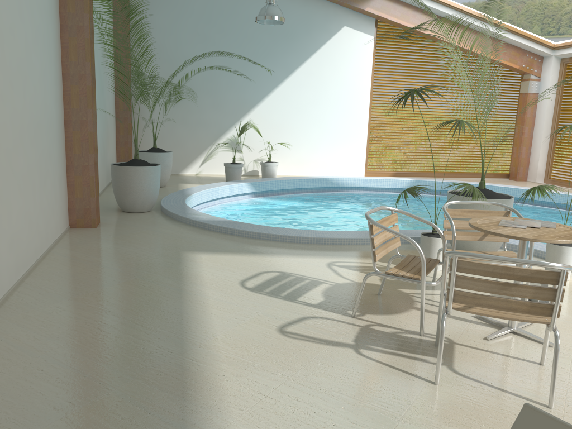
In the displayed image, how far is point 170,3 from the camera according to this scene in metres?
10.4

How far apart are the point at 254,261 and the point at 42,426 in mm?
2710

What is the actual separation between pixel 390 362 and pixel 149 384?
133 cm

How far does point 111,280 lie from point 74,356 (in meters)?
1.30

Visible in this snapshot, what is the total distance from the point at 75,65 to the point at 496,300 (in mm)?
4891

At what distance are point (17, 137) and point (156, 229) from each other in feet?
7.20

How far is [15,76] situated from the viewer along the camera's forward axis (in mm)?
3831

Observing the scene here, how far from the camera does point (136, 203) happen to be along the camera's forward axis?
6641 mm

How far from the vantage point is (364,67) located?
11.5m

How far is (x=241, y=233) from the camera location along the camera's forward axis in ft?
18.5

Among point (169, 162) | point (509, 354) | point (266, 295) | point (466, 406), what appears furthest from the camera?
point (169, 162)

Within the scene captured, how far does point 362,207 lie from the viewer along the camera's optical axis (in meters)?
9.39

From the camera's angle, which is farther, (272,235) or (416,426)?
(272,235)

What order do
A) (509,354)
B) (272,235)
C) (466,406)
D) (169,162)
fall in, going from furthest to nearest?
(169,162)
(272,235)
(509,354)
(466,406)

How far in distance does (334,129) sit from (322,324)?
28.9 feet

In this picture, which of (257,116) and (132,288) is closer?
(132,288)

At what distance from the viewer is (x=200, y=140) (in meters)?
11.0

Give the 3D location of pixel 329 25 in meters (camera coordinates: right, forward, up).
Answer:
(0.98, 11.16, 4.25)

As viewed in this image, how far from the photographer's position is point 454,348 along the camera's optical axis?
120 inches

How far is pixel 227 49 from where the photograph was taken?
10.8 metres

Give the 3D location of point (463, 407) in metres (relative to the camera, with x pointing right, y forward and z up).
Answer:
(0.87, 2.42, -0.94)

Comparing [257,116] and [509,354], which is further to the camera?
[257,116]

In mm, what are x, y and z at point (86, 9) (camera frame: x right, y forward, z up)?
(-2149, 5331, 2203)
